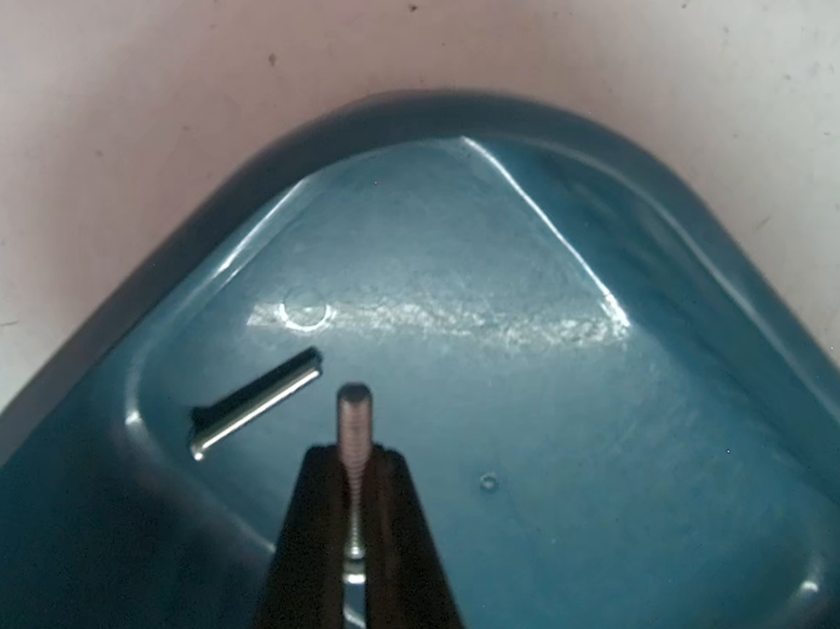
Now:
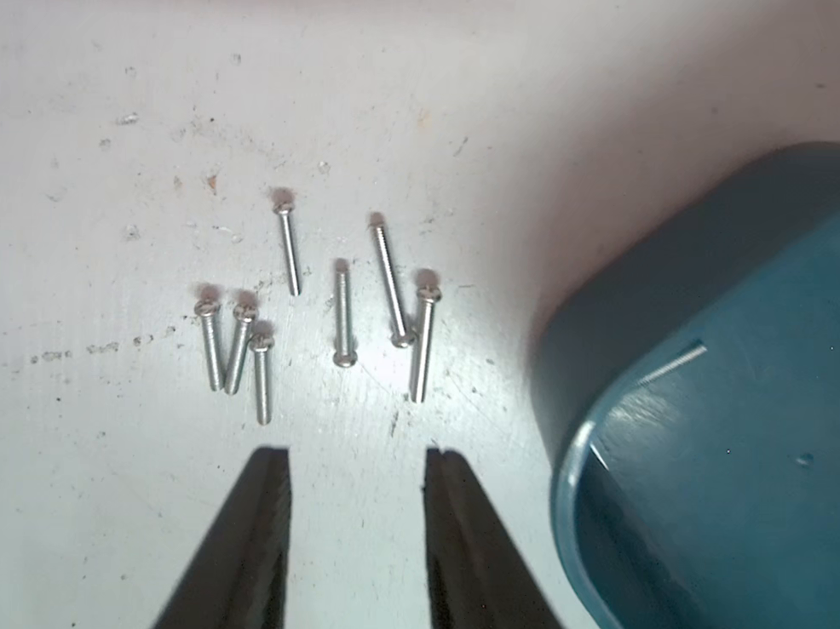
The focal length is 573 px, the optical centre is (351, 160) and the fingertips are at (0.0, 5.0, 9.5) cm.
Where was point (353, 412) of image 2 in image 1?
out of view
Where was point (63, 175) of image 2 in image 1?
out of view
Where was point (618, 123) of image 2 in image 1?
[143, 94]
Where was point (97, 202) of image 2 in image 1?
out of view
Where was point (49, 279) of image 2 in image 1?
out of view
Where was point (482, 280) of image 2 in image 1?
[27, 314]
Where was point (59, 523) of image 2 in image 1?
out of view
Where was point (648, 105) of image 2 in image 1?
[179, 65]
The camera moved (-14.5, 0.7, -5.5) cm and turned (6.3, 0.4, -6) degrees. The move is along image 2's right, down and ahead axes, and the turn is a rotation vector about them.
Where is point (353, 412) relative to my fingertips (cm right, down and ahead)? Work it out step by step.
Same point in image 1: out of view, so can't triangulate
Estimated depth ≈ 22.0 cm
Right of the camera ≈ 0.1 cm
Down from the camera ≈ 9.1 cm
From the fingertips = (right, down, depth) - fingertips = (0.1, 9.1, 22.0) - (0.0, 5.0, 9.5) = (0.1, 4.1, 12.5) cm
Between the fingers? no
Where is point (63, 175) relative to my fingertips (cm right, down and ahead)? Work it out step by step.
Same point in image 1: out of view, so can't triangulate
Estimated depth ≈ 20.4 cm
Right of the camera = (x - centre x) × depth / focal length = (63 - 351) × 20.4 / 573 = -10.3 cm
Down from the camera = (y - centre y) × depth / focal length = (175 - 160) × 20.4 / 573 = 0.5 cm
From the fingertips = (right, down, depth) - fingertips = (-10.3, 0.5, 20.4) - (0.0, 5.0, 9.5) = (-10.3, -4.5, 10.9) cm
Between the fingers? no
